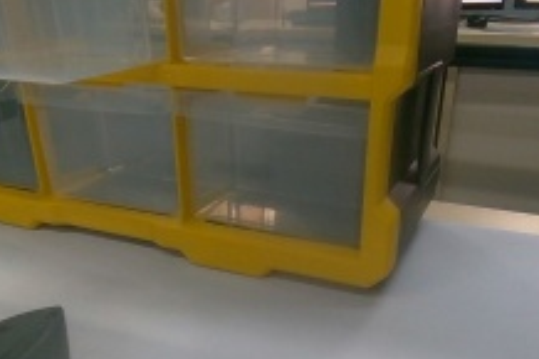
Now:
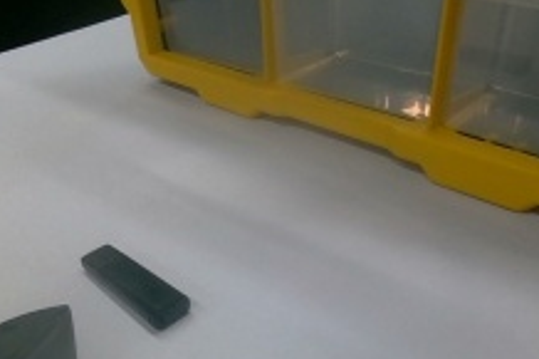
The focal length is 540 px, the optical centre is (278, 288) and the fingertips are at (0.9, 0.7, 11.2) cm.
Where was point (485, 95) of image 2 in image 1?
[228, 193]
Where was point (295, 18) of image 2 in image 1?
[63, 141]
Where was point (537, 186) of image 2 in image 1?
[269, 255]
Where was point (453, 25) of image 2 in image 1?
[184, 139]
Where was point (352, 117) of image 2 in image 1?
[120, 218]
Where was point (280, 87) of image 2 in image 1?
[56, 199]
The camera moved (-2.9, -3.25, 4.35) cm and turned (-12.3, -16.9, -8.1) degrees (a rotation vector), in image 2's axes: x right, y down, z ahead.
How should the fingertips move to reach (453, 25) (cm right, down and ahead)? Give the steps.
Same point in image 1: (184, 139)
Lens distortion: small
Corrected for the turn = (184, 139) rotated by (12.3, 16.9, 8.1) degrees = (376, 3)
Parallax in x = 376 - 453 = -77 px
Pixels from centre = 376 - 278 = 98 px
Depth = (focal length * move right - pixels from centre * move ahead) / parallax = (540 * (-2.9) - 98 * 4.35) / (-77) = (-1566 - 426.3) / (-77) = -1992.3 / (-77) = 25.9 cm
Right of the camera: about 8.5 cm
Down from the camera: about -12.8 cm
From the fingertips = (right, down, depth) - fingertips = (8.5, -12.8, 25.9) - (0.9, 0.7, 11.2) = (7.6, -13.5, 14.7) cm
Between the fingers? no
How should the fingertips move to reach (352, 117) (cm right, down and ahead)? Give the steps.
Same point in image 1: (120, 218)
Lens distortion: small
Corrected for the turn = (120, 218) rotated by (12.3, 16.9, 8.1) degrees = (299, 89)
Parallax in x = 299 - 352 = -53 px
Pixels from centre = 299 - 278 = 21 px
Depth = (focal length * move right - pixels from centre * move ahead) / parallax = (540 * (-2.9) - 21 * 4.35) / (-53) = (-1566 - 91.35) / (-53) = -1657.35 / (-53) = 31.3 cm
Right of the camera = (x - centre x) * depth / focal length = (352 - 278) * 31.3 / 540 = 4.3 cm
Down from the camera = (y - centre y) * depth / focal length = (117 - 288) * 31.3 / 540 = -9.9 cm
From the fingertips = (right, down, depth) - fingertips = (4.3, -9.9, 31.3) - (0.9, 0.7, 11.2) = (3.4, -10.6, 20.1) cm
Between the fingers? no
